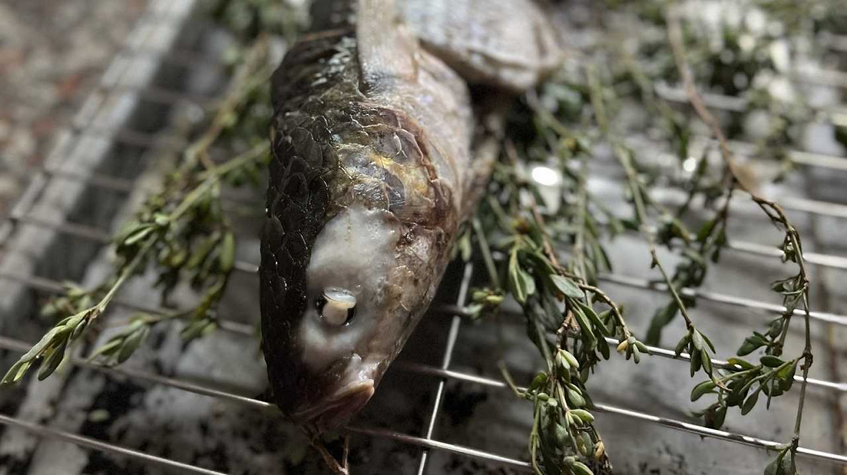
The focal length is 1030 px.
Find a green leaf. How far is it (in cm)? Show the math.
Location: (519, 280)
Endpoints: (511, 251), (525, 302)
Size in the image = sqrt((525 - 511)^2 + (302 - 251)^2) = 53 px
Real size: about 1.5 cm
Depth = focal length * real size / size in the image = 1030 * 1.5 / 53 = 29.2 cm
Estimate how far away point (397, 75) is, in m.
0.301
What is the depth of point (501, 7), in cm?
36.4
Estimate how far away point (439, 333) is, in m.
0.333
